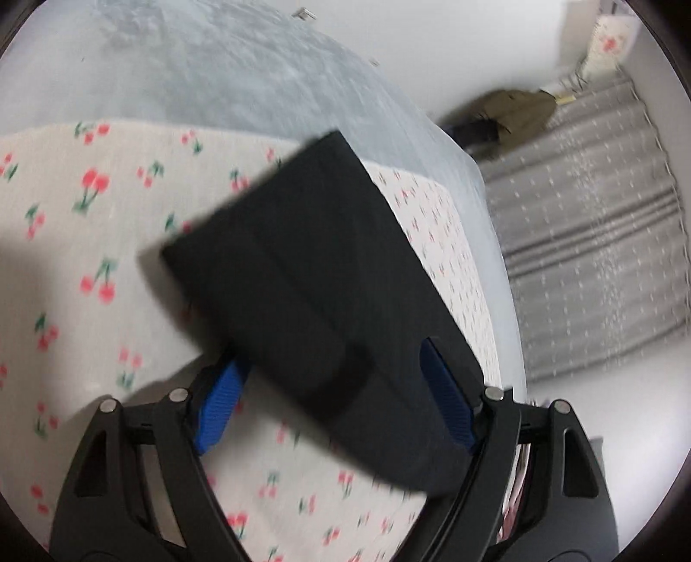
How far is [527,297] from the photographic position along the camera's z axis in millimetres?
1814

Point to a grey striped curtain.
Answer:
(596, 242)

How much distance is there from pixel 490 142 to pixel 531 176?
42.7 centimetres

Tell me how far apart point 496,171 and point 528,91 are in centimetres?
74.8

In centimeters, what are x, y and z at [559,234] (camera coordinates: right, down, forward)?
(177.4, -33.3, 154.3)

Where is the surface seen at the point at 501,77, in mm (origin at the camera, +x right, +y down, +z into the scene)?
(1112, -1334, 1136)

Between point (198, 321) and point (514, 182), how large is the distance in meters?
2.28

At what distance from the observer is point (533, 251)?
5.583 ft

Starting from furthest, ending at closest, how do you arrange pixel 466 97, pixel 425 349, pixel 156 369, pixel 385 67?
pixel 466 97, pixel 385 67, pixel 425 349, pixel 156 369

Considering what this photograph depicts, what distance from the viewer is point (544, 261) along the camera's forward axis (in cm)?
165.8

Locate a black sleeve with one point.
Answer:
(311,294)

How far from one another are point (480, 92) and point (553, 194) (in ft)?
3.15

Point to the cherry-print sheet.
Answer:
(87,242)

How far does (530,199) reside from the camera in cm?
162.1

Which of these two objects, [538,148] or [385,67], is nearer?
[385,67]

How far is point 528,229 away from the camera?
1.69 meters

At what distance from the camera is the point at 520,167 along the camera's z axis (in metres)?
1.60

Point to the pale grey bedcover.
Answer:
(259, 78)

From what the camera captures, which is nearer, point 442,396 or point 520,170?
point 442,396

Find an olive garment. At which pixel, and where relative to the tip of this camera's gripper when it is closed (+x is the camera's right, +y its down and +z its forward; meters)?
[514,108], offset (1.219, -1.177, 1.102)

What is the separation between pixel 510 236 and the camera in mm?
1793

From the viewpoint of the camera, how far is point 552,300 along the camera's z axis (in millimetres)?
1679
